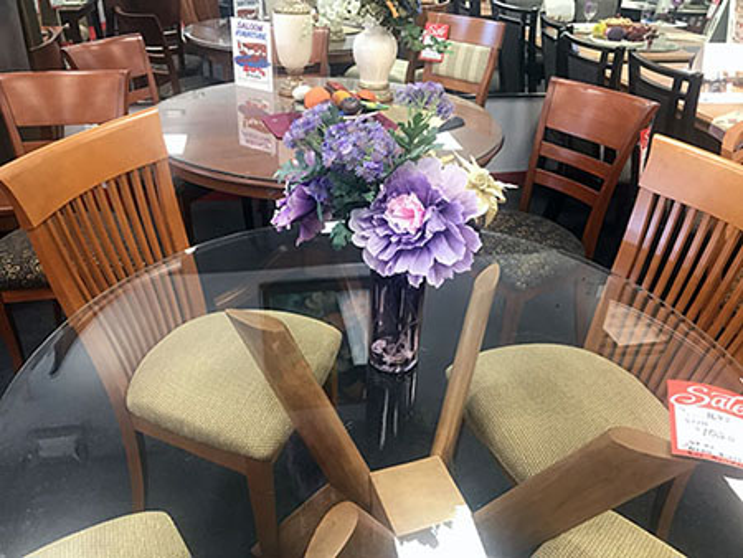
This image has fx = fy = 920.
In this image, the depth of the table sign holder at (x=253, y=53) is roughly 309cm.
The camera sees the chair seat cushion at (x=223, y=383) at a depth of 206cm.
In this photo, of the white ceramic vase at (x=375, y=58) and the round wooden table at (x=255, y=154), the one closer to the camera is the round wooden table.
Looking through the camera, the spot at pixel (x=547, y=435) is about 198cm away.
